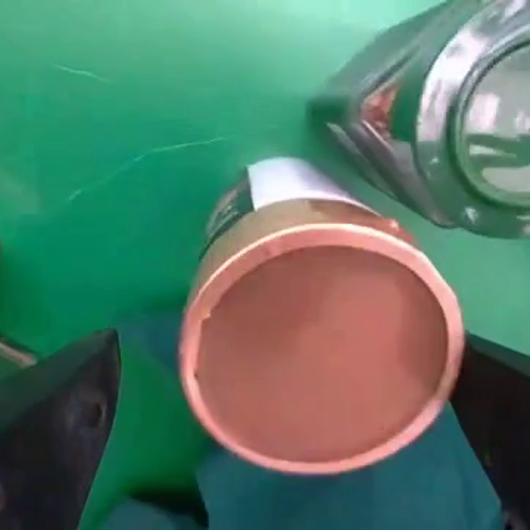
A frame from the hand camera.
**Question:** Sweeping your gaze from the left side of the picture, which of the green-capped jar at (490, 108) or the tan-topped jar at (320, 348) would you notice earlier?
(A) the green-capped jar (B) the tan-topped jar
**Answer:** B

**Question:** If a robot mixed up left and right and fetched what it thought was the right one of the green-capped jar at (490, 108) and the tan-topped jar at (320, 348) in this image, which would it bring, the green-capped jar at (490, 108) or the tan-topped jar at (320, 348)?
(A) the green-capped jar (B) the tan-topped jar
**Answer:** B

